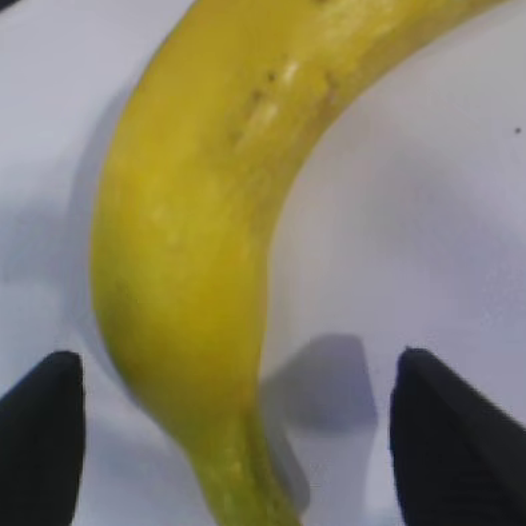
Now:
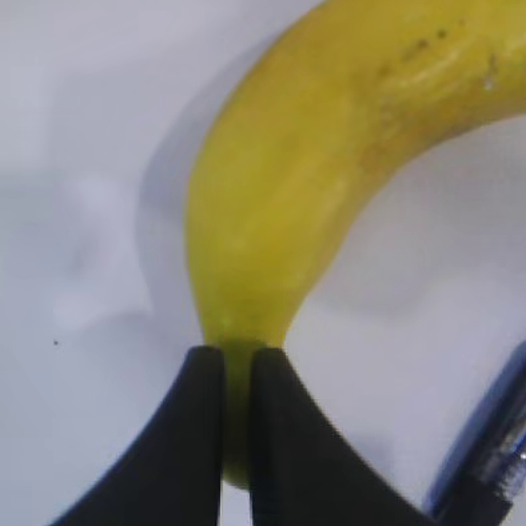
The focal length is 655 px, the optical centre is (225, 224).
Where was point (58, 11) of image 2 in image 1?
[9, 63]
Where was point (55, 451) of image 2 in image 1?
out of view
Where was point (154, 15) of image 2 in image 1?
[115, 70]
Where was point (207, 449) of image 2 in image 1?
on the gripper
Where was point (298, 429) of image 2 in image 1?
on the gripper
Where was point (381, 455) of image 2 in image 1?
out of view
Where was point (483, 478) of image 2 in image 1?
out of view
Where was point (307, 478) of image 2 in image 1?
on the gripper
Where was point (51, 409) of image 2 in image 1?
out of view
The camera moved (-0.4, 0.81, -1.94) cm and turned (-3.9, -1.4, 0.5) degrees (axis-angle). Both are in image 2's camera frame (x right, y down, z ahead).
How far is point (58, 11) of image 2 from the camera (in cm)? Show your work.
Match in image 1: (9, 63)
Lens distortion: small
Corrected for the turn = (9, 63) rotated by (3.9, 1.4, -0.5) degrees = (21, 18)
Shift in x = 21 - 58 = -37 px
Pixels from centre = 21 - 225 = -204 px
Depth = (focal length * move right - pixels from centre * move ahead) / shift = (655 * (-0.4) - (-204) * (-1.94)) / (-37) = (-262 - 395.76) / (-37) = -657.76 / (-37) = 17.8 cm
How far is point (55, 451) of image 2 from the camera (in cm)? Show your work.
Match in image 1: out of view, so can't triangulate
Depth by eye ~ 17.0 cm
